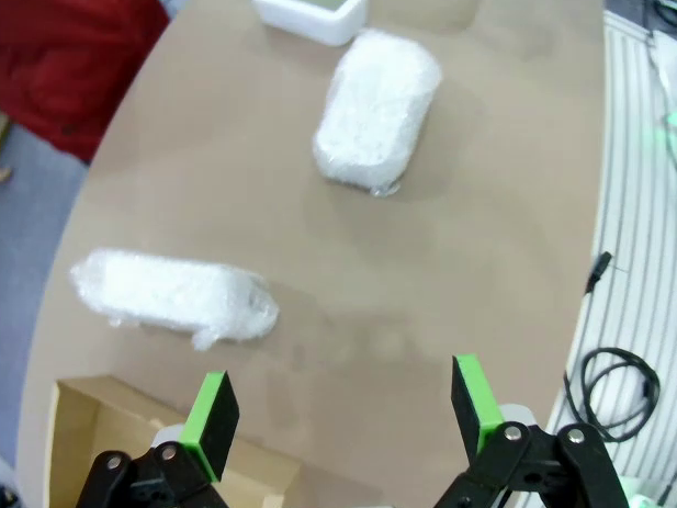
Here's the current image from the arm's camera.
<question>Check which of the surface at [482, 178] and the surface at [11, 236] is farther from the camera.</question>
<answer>the surface at [11, 236]</answer>
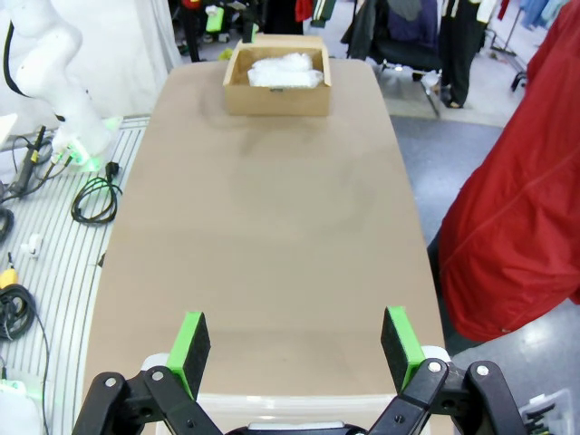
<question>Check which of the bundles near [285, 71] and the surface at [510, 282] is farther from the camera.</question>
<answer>the bundles near [285, 71]</answer>
